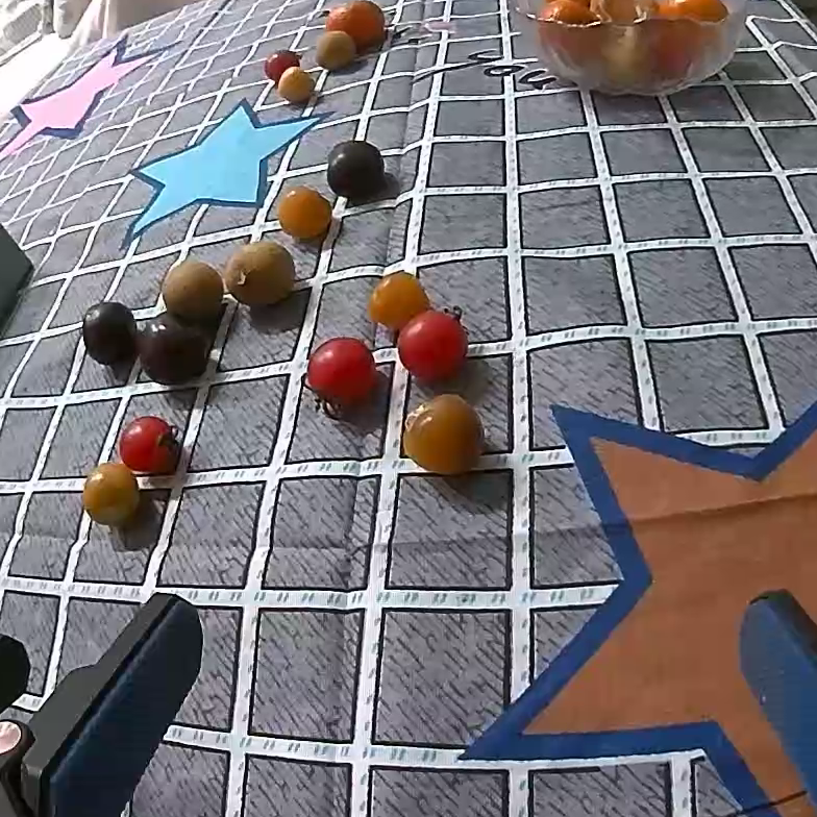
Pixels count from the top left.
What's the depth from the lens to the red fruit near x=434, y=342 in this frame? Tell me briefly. Roughly 19.7 cm.
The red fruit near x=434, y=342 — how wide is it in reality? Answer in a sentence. I'd estimate 2.2 cm.
